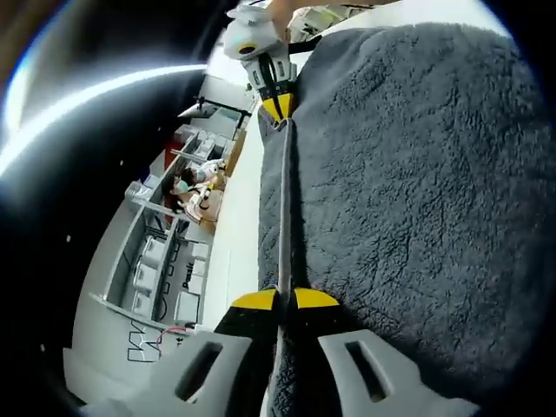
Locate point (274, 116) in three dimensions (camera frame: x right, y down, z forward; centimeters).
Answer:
(-1.2, -14.4, 26.6)

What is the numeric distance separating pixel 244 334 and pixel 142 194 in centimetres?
297.2

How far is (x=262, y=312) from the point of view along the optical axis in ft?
0.258

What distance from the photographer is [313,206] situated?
0.456 feet

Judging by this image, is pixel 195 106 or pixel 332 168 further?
pixel 195 106

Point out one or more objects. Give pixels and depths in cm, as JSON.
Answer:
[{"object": "grey towel", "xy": [407, 174], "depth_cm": 7.0}]

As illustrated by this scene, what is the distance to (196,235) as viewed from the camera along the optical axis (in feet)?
4.972

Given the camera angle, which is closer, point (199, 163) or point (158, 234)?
point (158, 234)

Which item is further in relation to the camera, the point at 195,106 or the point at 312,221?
the point at 195,106

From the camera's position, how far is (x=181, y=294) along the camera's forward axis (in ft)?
5.880

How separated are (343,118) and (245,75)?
5629 mm

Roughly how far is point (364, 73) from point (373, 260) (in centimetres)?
14.0

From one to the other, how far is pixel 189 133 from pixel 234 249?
4.677 meters

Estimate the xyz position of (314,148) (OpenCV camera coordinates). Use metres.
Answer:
(0.030, -0.056, 0.164)

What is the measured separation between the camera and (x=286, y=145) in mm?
199

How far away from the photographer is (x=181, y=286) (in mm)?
2165

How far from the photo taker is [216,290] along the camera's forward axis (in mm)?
494

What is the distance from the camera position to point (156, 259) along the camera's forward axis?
67.72 inches
